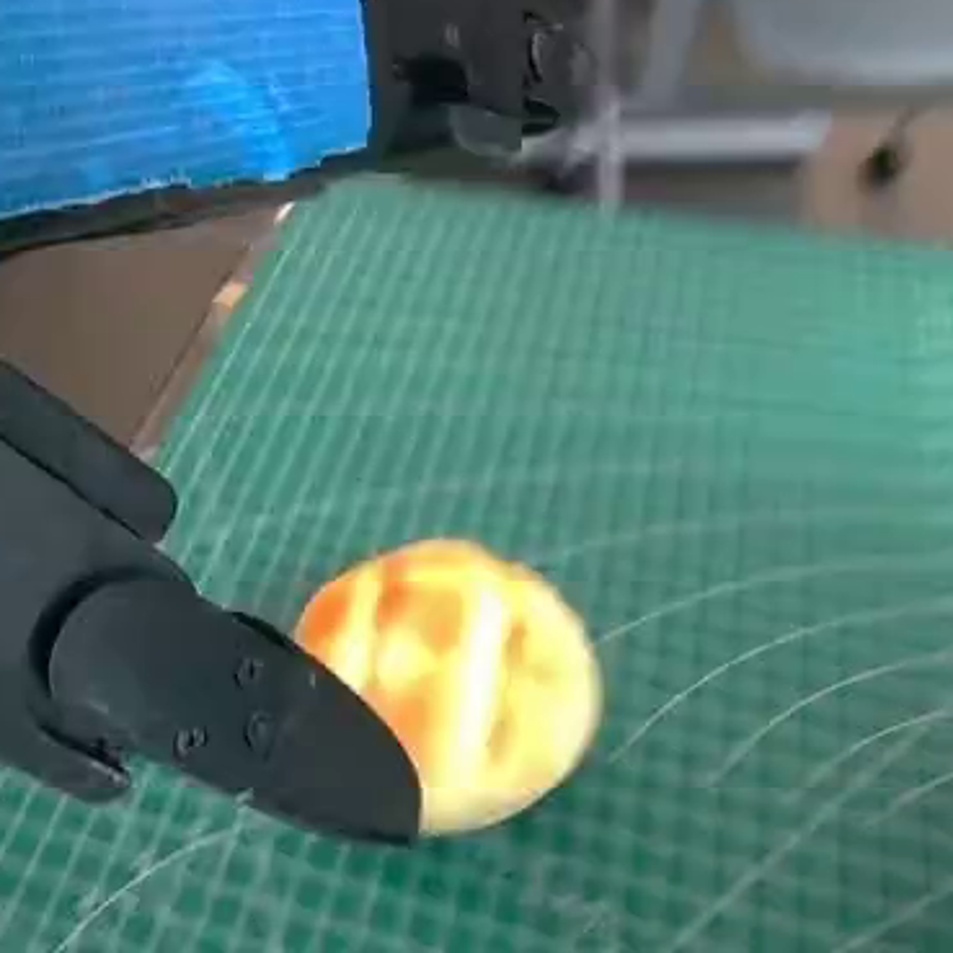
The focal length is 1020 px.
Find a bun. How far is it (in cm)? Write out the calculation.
Position in the image: (455, 683)
Edges: (387, 554), (546, 792)
Size in pixels = √((546 - 387)² + (792 - 554)²) = 286 px
Physical size ≈ 6.7 cm
Depth = focal length × physical size / size in pixels = 1020 × 6.7 / 286 = 23.9 cm
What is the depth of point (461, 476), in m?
0.331
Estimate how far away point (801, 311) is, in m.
0.367
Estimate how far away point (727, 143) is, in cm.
137.1
